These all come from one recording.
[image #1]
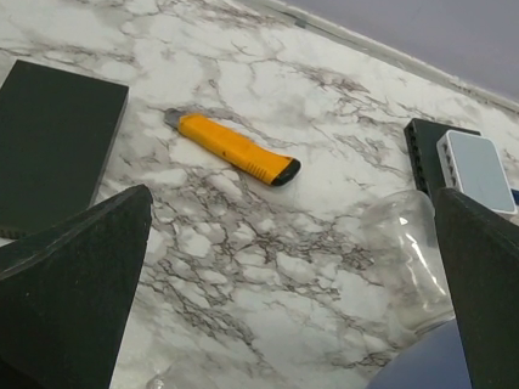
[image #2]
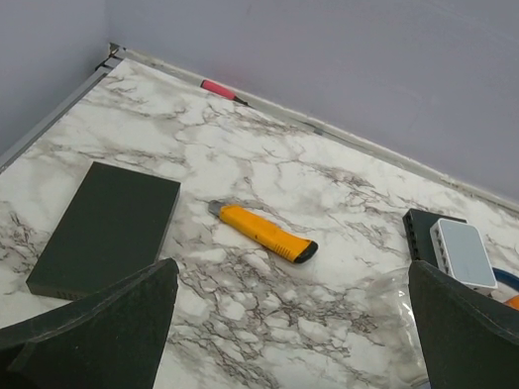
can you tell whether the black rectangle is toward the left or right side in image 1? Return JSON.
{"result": "left"}
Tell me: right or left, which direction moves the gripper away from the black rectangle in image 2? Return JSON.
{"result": "right"}
